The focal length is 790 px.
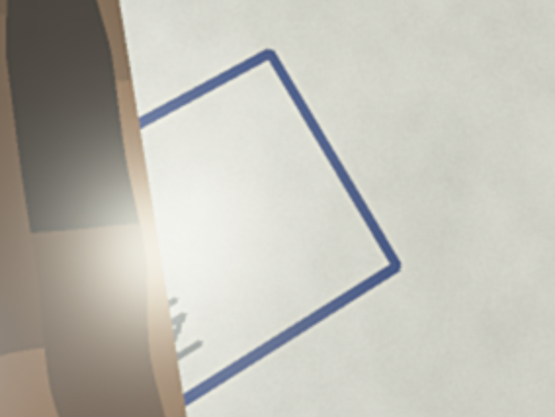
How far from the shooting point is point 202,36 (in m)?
0.225

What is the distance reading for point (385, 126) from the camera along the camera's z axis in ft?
0.793

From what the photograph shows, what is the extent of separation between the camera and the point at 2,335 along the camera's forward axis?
0.635ft

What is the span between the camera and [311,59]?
0.776ft
